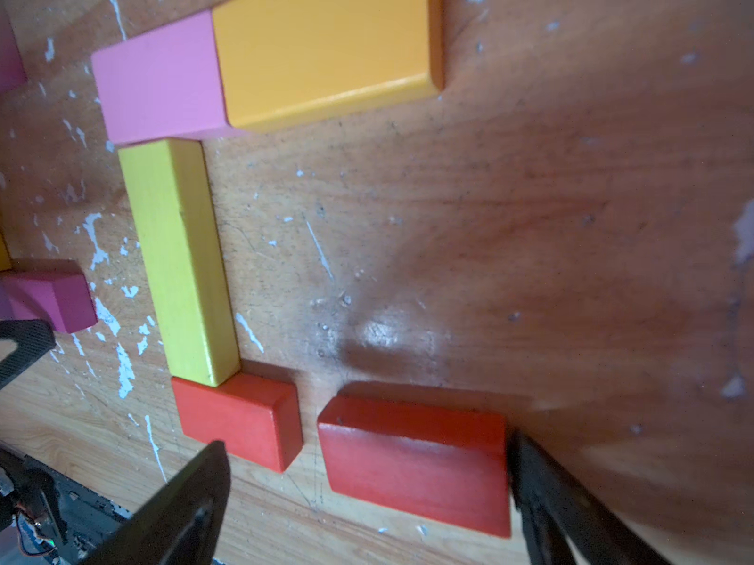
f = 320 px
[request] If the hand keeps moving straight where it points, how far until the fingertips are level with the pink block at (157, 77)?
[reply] 58 millimeters.
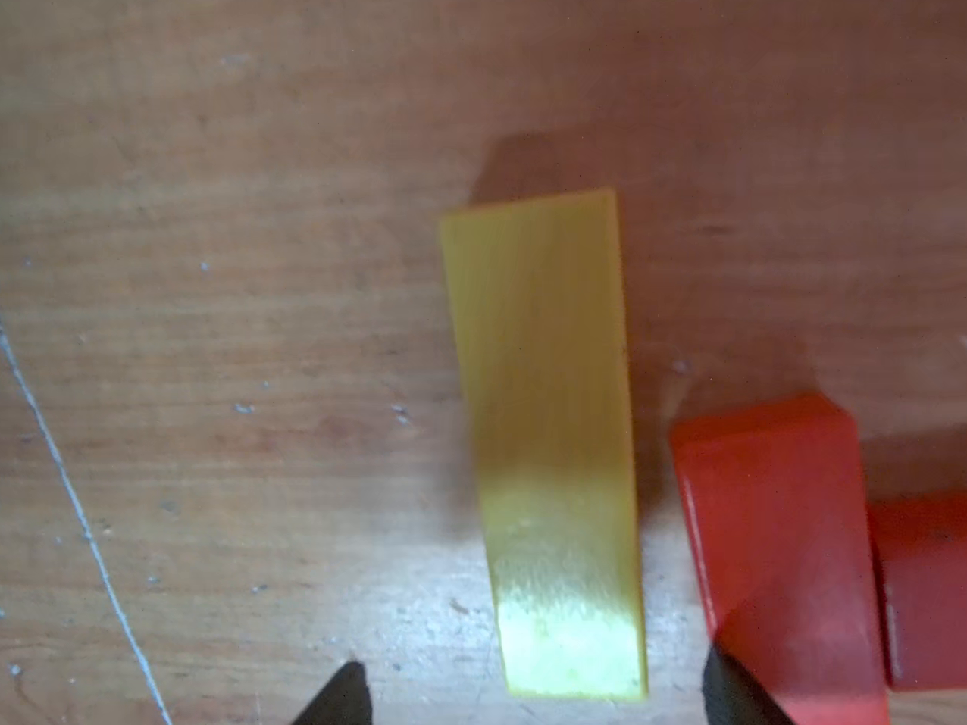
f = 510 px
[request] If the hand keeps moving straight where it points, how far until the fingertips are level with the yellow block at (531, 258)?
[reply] 24 millimeters.
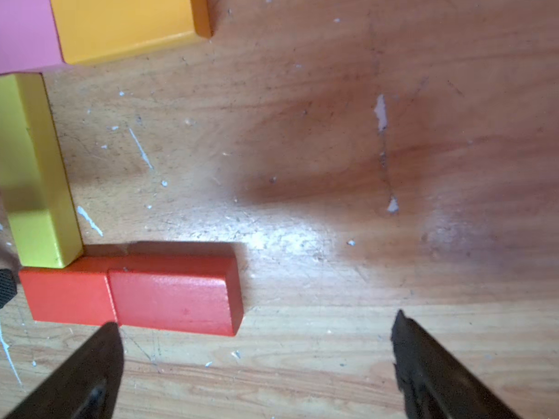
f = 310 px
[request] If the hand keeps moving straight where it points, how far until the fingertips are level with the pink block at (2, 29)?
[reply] 86 millimeters.
